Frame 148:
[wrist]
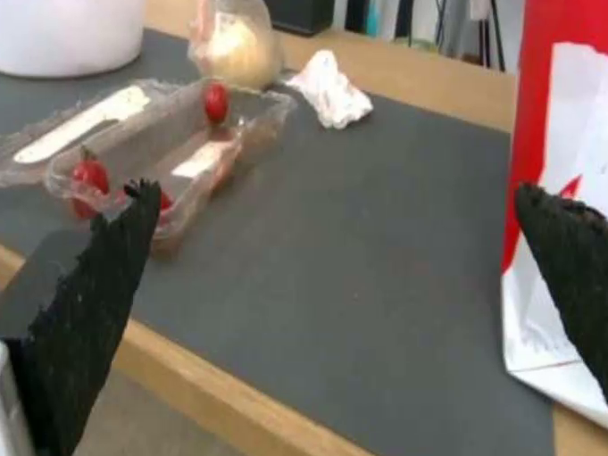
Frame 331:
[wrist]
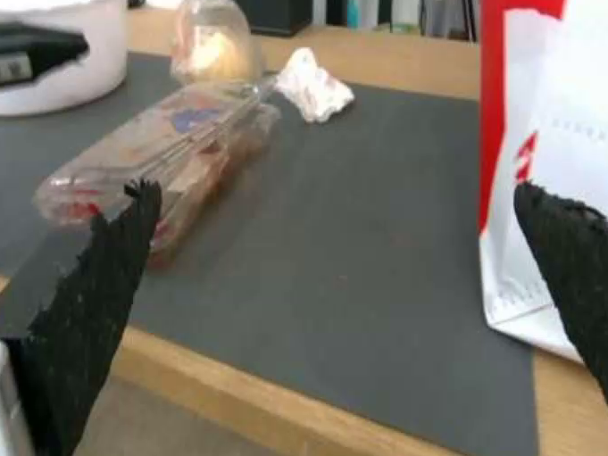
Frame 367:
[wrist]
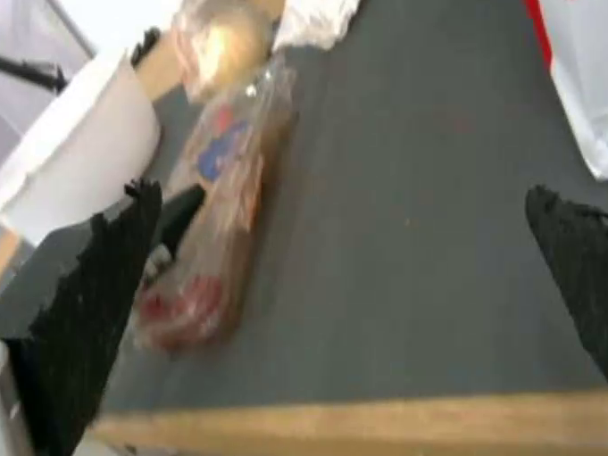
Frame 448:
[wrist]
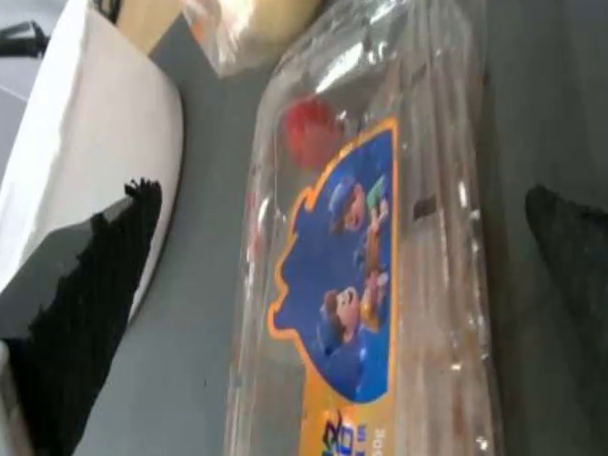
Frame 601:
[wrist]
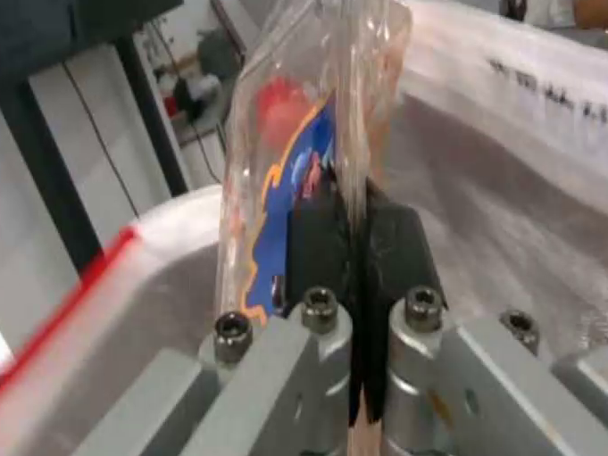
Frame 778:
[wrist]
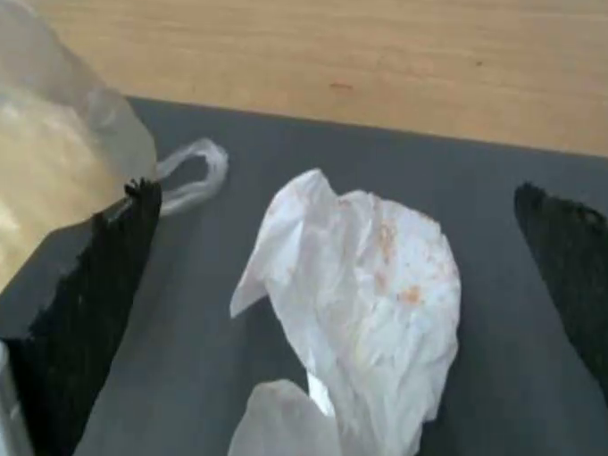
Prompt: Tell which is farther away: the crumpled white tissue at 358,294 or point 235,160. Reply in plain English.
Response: From the camera's viewpoint, the farther of the crumpled white tissue at 358,294 and point 235,160 is point 235,160.

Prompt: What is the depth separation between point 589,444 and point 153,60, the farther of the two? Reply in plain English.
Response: Behind point 589,444, at a greater camera distance, sits point 153,60, by 0.114 meters.

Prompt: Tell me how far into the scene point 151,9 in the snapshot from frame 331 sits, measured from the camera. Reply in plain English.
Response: Relative to the camera, point 151,9 in the snapshot from frame 331 sits at a depth of 0.946 meters.

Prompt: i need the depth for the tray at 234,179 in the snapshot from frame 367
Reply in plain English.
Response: The depth of the tray at 234,179 in the snapshot from frame 367 is 0.315 meters.

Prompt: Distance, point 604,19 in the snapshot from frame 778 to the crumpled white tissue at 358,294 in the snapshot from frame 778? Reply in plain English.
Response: The direct distance between point 604,19 in the snapshot from frame 778 and the crumpled white tissue at 358,294 in the snapshot from frame 778 works out to 0.257 meters.

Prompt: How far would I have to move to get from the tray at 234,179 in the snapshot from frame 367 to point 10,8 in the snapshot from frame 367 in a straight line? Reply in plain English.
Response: The distance of the tray at 234,179 in the snapshot from frame 367 from point 10,8 in the snapshot from frame 367 is about 1.031 meters.

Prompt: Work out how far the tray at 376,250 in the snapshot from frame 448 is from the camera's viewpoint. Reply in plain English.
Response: The depth of the tray at 376,250 in the snapshot from frame 448 is 0.131 meters.

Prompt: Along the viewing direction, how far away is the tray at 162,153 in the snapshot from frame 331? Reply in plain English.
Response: The tray at 162,153 in the snapshot from frame 331 has a depth from the camera of 0.329 meters.

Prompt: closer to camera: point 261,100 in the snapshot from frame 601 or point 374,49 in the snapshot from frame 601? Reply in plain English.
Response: Point 261,100 in the snapshot from frame 601 and point 374,49 in the snapshot from frame 601 differ in depth, and the closer of them is point 374,49 in the snapshot from frame 601.

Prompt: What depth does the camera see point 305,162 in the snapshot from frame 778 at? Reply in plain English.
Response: The estimated depth of point 305,162 in the snapshot from frame 778 from the camera is 0.198 meters.

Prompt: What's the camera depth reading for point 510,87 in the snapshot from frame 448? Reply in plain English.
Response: The distance between the lens and point 510,87 in the snapshot from frame 448 is 0.149 meters.

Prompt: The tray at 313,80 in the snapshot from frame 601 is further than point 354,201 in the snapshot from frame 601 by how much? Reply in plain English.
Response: Measured from the camera, the tray at 313,80 in the snapshot from frame 601 sits behind point 354,201 in the snapshot from frame 601 by 0.021 meters.

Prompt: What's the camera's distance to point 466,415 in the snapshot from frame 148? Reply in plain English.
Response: The camera's distance to point 466,415 in the snapshot from frame 148 comes out to 0.226 meters.

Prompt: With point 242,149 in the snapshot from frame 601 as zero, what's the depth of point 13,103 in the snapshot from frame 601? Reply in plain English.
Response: The distance from the camera to point 13,103 in the snapshot from frame 601 exceeds that to point 242,149 in the snapshot from frame 601 by 0.525 meters.

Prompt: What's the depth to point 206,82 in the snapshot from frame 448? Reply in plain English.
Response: Along the camera's viewing axis, point 206,82 in the snapshot from frame 448 is 0.334 meters out.

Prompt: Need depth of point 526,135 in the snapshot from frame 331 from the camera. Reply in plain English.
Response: The camera sees point 526,135 in the snapshot from frame 331 at a depth of 0.219 meters.

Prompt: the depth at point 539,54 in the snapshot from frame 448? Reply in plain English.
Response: Looking through the camera, point 539,54 in the snapshot from frame 448 is about 0.144 meters away.

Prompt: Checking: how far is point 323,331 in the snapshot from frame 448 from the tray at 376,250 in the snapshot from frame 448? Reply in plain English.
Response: The vector from point 323,331 in the snapshot from frame 448 to the tray at 376,250 in the snapshot from frame 448 has a length of 0.026 meters.

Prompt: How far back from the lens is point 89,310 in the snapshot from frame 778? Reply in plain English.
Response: The depth of point 89,310 in the snapshot from frame 778 is 0.086 meters.

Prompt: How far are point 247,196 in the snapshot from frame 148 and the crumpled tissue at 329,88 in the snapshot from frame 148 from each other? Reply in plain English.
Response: Point 247,196 in the snapshot from frame 148 and the crumpled tissue at 329,88 in the snapshot from frame 148 are 0.158 meters apart.

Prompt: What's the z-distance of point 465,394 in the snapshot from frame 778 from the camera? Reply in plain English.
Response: Point 465,394 in the snapshot from frame 778 is at a depth of 0.144 meters.

